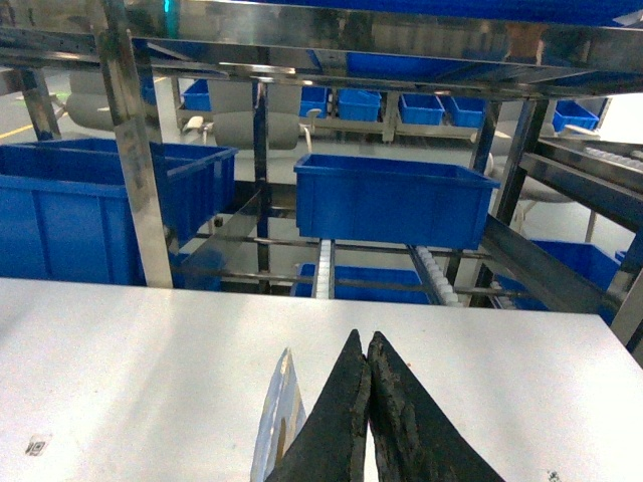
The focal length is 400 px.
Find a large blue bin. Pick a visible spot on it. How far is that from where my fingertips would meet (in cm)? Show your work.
Where the fingertips would meet: at (364, 340), depth ≈ 10.1 cm
Large blue bin: at (352, 198), depth ≈ 90.3 cm
Ahead = object depth - fingertip depth = 90.3 - 10.1 = 80.2 cm
Right of the fingertips ≈ 4.3 cm
Down from the fingertips ≈ -13.7 cm
Distance = √(ahead² + right² + down²) = √(80.2² + 4.3² + (-13.7)²) = 81.5 cm
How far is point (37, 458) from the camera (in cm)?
34.3
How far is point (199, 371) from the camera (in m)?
0.43
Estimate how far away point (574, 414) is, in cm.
41.2
